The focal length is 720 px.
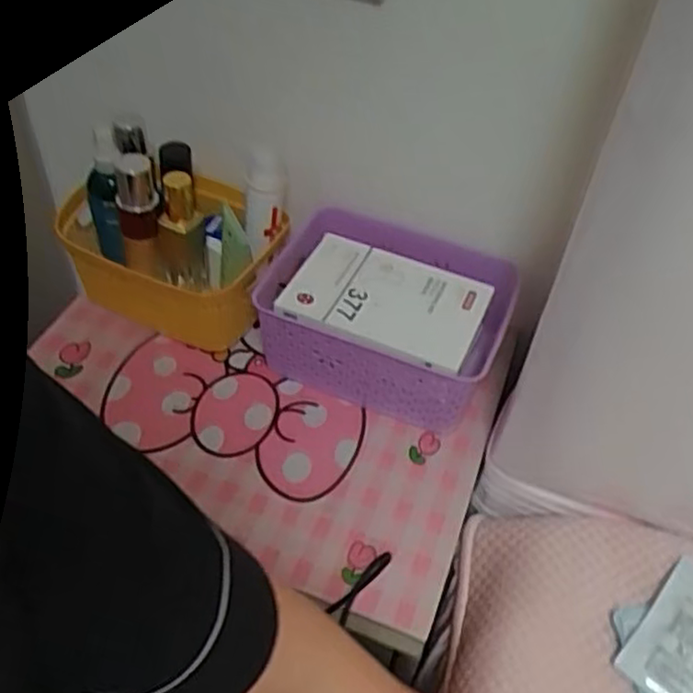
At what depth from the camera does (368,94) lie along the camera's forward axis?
819mm

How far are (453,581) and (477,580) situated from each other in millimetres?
28

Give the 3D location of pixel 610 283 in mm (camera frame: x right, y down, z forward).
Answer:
(204, -49, 554)

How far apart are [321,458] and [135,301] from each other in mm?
270

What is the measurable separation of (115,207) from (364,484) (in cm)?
37.8

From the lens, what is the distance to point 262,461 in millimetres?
706

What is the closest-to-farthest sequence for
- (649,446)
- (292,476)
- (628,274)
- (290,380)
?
1. (628,274)
2. (649,446)
3. (292,476)
4. (290,380)

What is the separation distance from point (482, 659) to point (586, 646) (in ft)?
0.271

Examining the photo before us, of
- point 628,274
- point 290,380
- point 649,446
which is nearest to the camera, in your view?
point 628,274

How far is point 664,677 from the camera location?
0.547m

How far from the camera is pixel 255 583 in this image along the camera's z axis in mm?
385

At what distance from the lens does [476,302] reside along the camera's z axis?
721mm

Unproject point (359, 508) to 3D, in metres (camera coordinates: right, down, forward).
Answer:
(0.012, 0.152, 0.673)

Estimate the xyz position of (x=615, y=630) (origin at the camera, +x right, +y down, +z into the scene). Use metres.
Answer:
(0.215, 0.227, 0.574)

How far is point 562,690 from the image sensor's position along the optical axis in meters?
0.547

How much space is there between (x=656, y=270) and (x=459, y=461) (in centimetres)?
27.9

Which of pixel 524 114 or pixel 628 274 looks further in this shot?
pixel 524 114

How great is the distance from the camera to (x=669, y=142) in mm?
427

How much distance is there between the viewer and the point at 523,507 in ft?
2.371

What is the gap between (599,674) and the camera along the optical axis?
0.556m

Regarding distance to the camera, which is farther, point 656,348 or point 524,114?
point 524,114

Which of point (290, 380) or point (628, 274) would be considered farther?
point (290, 380)

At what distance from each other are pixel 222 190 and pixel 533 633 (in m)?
0.558
